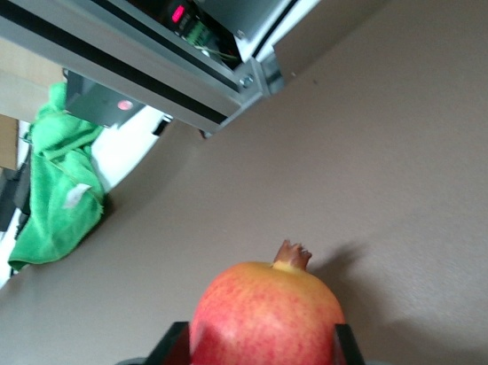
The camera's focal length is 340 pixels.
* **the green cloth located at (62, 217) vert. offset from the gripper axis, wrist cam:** 21 mm up
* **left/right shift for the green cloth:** 287 mm to the left
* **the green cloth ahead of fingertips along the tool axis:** 301 mm
